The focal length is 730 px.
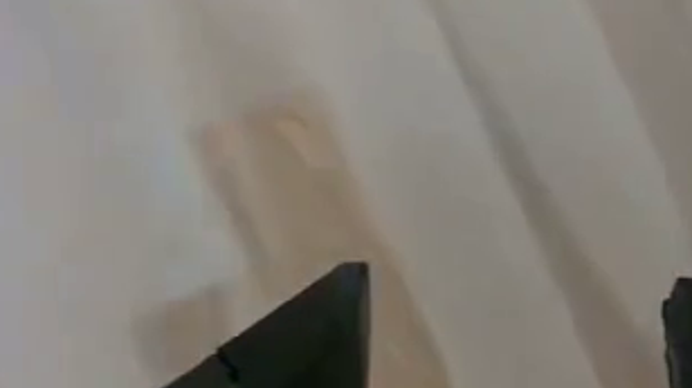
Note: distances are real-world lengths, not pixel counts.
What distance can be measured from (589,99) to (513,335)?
0.08 meters

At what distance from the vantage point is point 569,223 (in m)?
0.23

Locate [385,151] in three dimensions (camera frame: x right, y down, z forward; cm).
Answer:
(1.3, -1.4, 23.2)

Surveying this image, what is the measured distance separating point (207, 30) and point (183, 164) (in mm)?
43

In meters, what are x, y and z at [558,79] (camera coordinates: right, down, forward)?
(0.068, -0.037, 0.224)

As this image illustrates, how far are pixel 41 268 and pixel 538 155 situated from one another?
0.529ft

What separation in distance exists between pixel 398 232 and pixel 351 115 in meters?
0.04

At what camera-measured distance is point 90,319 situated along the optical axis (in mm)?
246

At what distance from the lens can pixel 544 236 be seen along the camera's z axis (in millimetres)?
226

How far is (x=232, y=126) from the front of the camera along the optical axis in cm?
23.8

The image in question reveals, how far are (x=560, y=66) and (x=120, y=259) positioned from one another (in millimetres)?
153

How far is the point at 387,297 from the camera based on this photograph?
0.23 m

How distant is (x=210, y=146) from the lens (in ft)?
0.79

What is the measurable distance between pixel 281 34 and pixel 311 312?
162 millimetres

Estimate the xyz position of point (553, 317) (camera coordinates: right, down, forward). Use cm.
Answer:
(6.7, 4.0, 22.7)

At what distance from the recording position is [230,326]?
0.24 meters

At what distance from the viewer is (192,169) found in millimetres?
240

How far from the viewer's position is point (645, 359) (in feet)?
0.73
